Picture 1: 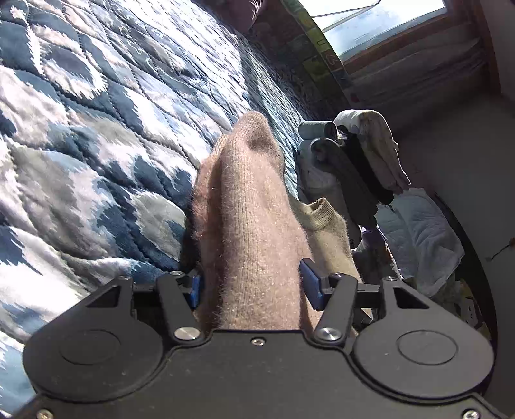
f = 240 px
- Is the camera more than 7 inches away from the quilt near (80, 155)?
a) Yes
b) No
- b
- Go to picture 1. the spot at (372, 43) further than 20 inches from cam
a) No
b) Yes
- b
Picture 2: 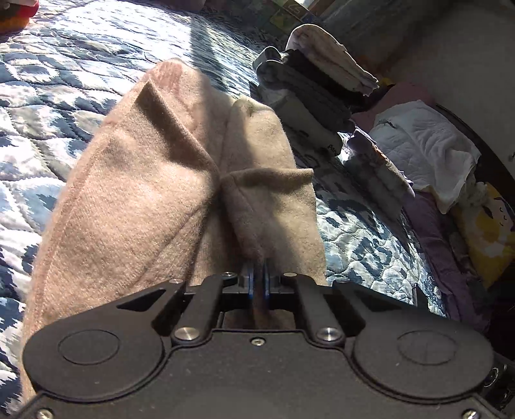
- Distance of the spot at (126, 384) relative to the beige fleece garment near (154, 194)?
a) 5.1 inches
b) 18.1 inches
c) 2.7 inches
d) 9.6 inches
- a
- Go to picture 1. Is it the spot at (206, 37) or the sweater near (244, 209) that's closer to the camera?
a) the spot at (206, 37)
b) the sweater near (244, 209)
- b
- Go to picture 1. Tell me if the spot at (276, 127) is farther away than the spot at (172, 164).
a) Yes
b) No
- a
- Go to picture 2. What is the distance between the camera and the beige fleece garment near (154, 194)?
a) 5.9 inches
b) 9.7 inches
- a
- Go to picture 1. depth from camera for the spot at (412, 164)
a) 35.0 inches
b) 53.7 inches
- b
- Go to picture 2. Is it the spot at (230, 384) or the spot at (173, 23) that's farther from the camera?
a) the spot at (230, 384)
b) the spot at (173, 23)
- b
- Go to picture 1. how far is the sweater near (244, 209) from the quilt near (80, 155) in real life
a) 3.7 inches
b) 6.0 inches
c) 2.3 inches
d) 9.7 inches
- a
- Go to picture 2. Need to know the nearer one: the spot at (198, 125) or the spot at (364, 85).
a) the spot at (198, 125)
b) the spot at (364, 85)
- a
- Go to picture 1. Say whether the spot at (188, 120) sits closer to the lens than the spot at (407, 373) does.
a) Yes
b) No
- b
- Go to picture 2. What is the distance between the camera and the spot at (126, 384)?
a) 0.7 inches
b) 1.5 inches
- b
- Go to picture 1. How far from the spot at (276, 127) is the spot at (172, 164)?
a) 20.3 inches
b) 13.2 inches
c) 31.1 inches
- b
